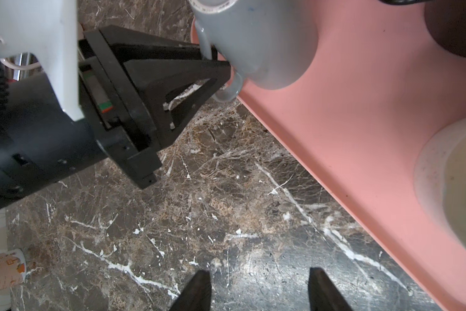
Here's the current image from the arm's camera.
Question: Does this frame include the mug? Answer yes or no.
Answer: yes

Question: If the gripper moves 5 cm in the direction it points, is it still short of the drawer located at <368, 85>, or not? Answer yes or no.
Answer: not found

